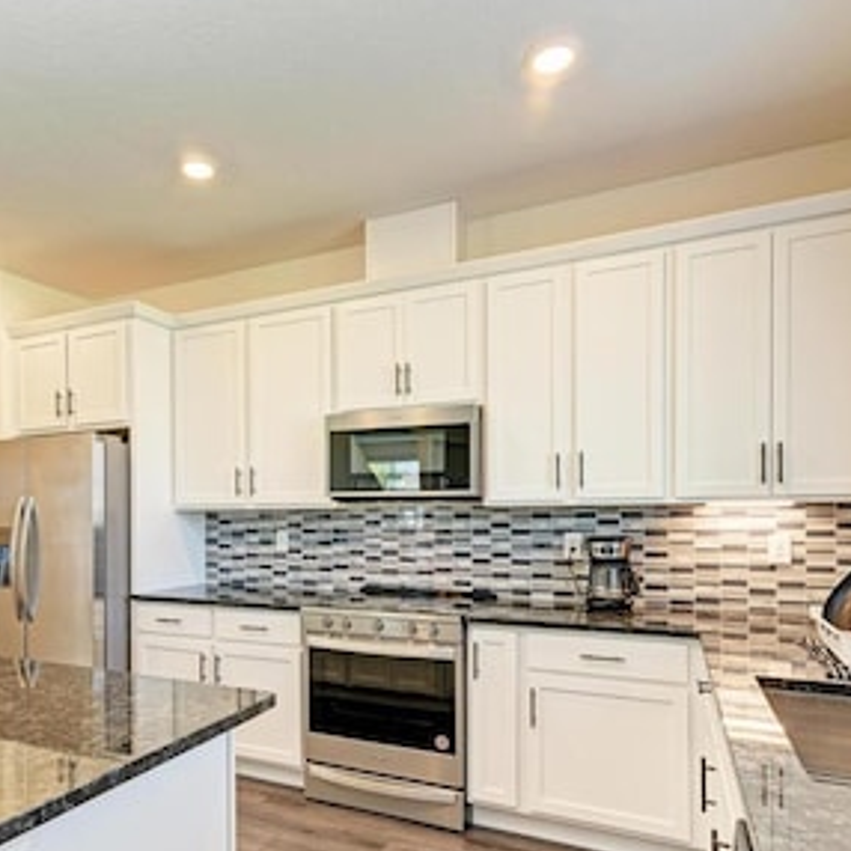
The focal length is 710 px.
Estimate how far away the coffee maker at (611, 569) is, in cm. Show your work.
Opposite edges: (611, 535), (611, 611)
True size ≈ 31.5 cm
Apparent size = 611 − 535 = 76 px
Depth = focal length × true size / apparent size = 710 × 31.5 / 76 = 294.3 cm
